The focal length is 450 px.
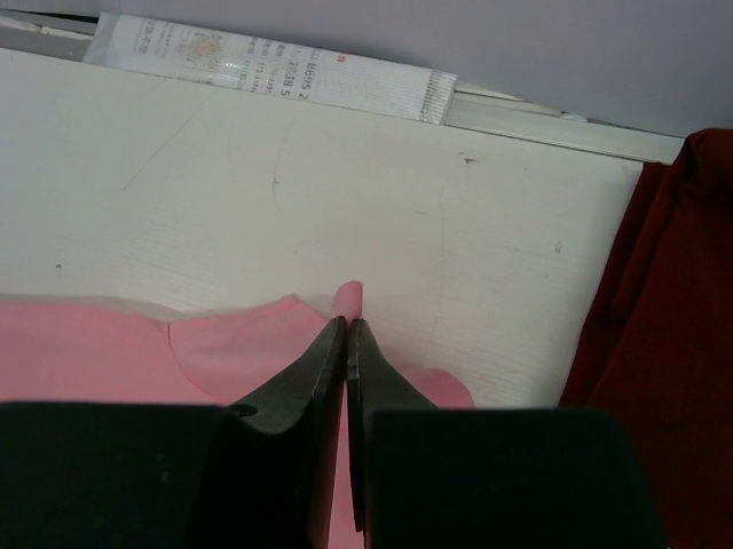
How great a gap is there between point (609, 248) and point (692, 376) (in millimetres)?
102

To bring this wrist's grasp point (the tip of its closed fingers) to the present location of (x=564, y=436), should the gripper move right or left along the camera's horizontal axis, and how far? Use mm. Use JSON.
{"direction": "right", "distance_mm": 21}

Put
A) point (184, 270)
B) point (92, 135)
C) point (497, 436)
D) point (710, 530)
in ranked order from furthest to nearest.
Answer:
1. point (92, 135)
2. point (184, 270)
3. point (710, 530)
4. point (497, 436)

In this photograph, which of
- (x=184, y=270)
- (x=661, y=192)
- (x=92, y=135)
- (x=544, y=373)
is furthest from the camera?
(x=92, y=135)

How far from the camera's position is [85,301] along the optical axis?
31.8cm

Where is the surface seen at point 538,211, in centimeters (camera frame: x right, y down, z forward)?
(10.9, -4.4, 28.2)

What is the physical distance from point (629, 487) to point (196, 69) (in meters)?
0.419

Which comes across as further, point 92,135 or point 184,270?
point 92,135

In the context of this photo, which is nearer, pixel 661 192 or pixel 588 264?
pixel 661 192

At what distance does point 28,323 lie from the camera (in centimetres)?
32.0

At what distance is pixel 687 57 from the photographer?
0.250m

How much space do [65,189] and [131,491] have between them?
0.393 metres

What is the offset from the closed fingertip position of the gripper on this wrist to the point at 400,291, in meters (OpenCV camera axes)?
(0.027, -0.010, 0.135)

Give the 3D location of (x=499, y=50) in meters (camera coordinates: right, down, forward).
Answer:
(0.087, -0.151, 0.292)

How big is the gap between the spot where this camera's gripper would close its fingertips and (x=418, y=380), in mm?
131

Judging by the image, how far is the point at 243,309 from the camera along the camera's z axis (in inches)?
11.72

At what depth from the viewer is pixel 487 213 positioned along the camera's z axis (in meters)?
0.287

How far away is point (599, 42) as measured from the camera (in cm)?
25.9

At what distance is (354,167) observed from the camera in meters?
0.310

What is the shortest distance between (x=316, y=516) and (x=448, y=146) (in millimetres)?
274

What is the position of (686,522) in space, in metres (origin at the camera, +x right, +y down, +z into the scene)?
(0.137, 0.104, 0.191)

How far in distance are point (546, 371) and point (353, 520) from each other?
0.713ft

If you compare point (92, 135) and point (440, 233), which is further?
point (92, 135)

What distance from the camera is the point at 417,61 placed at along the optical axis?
0.331 meters

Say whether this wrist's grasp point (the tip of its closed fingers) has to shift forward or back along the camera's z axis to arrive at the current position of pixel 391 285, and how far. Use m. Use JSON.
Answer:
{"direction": "forward", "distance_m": 0.136}

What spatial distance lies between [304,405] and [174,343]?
248mm

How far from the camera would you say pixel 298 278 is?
0.974 ft
